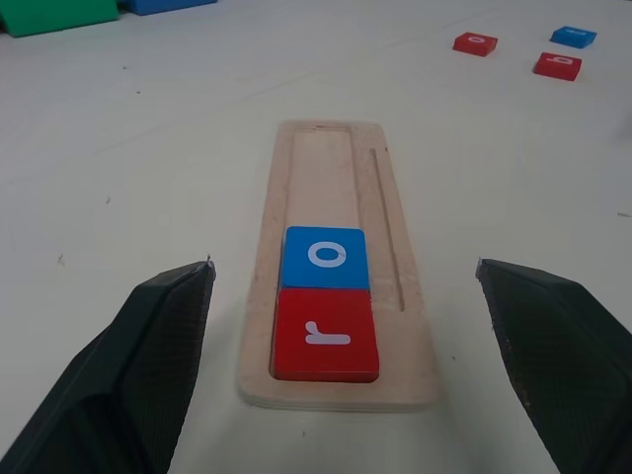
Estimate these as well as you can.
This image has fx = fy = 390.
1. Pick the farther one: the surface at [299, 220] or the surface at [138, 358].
the surface at [299, 220]
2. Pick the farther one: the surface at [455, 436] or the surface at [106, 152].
the surface at [106, 152]
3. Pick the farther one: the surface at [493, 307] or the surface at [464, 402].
the surface at [464, 402]
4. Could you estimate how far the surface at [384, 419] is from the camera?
about 11.6 cm
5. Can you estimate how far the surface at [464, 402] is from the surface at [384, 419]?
about 2.6 cm
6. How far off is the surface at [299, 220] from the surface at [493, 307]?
about 9.7 cm
